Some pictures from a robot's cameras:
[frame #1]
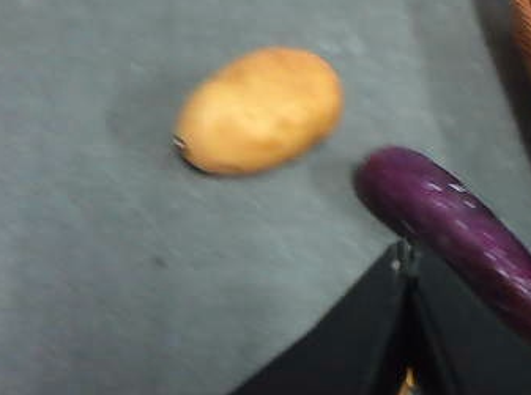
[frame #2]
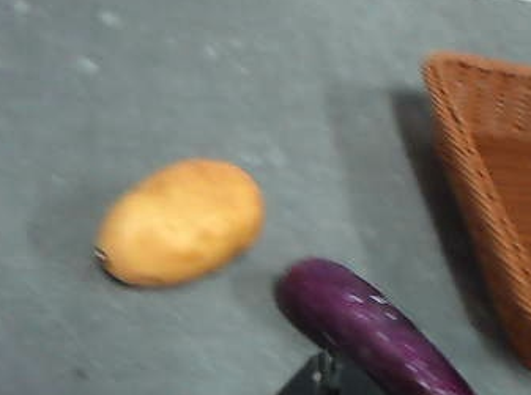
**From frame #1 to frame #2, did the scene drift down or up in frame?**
Down

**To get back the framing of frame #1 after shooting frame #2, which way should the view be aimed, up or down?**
Down

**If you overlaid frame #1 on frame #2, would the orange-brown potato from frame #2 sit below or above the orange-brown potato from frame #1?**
Below

